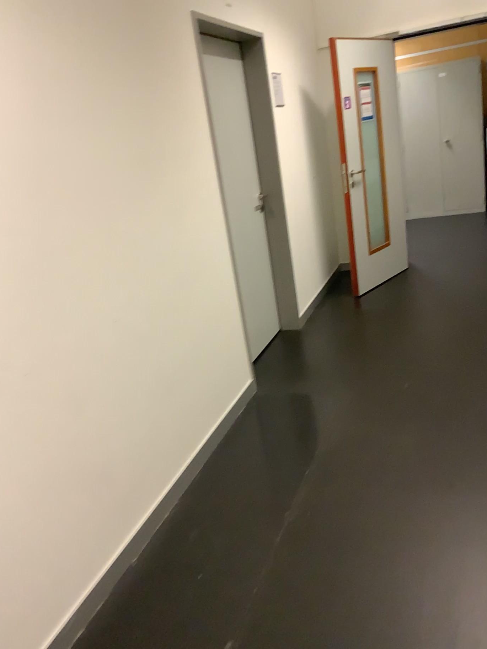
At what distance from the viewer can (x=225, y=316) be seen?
308cm

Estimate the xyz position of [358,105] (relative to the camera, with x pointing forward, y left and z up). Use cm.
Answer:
(454, -93, 177)

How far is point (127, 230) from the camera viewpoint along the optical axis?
2164mm

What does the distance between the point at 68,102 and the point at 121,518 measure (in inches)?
57.9

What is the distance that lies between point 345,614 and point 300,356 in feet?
7.08

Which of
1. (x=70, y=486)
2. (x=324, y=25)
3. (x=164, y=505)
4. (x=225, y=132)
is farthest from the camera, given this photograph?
(x=324, y=25)

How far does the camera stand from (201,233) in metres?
2.79

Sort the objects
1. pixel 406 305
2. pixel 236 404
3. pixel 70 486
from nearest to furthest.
pixel 70 486 < pixel 236 404 < pixel 406 305

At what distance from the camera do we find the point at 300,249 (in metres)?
4.41

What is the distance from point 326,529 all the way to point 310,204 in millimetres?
3191

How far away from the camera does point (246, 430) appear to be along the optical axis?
2876mm

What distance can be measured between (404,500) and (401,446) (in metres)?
0.38

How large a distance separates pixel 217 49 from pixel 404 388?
2.25 meters

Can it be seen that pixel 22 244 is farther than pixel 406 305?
No

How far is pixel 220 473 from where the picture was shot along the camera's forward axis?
2549mm

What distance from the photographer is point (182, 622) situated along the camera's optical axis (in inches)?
70.8

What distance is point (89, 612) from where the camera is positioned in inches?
73.1

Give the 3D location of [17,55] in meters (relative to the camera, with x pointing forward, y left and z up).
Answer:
(1.63, 0.66, 0.79)

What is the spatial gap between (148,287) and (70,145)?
2.15 ft

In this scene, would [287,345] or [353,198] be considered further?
[353,198]

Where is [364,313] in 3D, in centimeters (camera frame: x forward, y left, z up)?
(436, -93, 8)

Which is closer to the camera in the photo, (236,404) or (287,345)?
(236,404)

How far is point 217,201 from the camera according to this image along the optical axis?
2.98 meters
